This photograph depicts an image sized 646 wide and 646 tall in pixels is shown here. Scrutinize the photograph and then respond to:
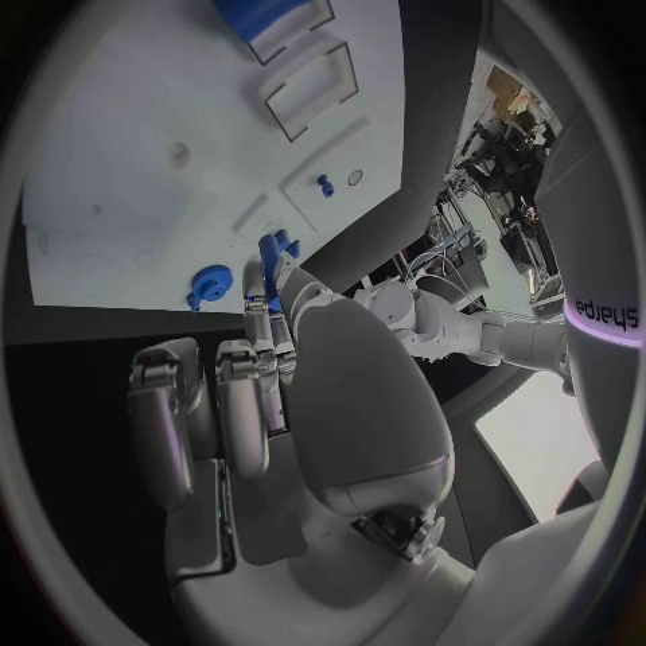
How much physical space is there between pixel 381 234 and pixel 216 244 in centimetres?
37.3

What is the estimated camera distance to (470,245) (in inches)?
45.25

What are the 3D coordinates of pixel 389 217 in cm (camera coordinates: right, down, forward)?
(15.7, -18.4, 35.5)

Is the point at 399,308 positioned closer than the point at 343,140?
No

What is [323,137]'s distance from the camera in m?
0.142

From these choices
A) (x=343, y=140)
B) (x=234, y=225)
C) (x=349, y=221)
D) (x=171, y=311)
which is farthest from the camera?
(x=349, y=221)

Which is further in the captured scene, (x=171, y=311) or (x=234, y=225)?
(x=171, y=311)

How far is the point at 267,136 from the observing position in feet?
0.390

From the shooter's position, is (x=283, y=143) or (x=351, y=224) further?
(x=351, y=224)

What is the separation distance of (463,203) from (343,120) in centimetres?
329.3

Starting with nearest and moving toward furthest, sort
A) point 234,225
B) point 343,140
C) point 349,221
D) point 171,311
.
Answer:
point 343,140 → point 234,225 → point 171,311 → point 349,221

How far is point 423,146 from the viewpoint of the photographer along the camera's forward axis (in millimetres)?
200

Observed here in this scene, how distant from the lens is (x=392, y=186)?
0.848 feet

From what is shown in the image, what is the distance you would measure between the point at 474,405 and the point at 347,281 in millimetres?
2852

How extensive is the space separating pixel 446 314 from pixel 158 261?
1.537ft

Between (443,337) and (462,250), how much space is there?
1.416 m

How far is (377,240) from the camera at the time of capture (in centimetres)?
43.1

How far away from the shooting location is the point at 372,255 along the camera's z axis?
0.504 metres

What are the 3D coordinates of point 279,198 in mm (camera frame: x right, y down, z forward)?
(-44, -111, 183)

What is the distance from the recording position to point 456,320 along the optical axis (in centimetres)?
31.7

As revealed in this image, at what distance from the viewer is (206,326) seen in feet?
1.119

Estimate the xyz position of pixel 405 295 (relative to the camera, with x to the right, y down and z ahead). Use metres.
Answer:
(0.150, -0.036, 0.288)

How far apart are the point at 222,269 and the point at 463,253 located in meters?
1.708
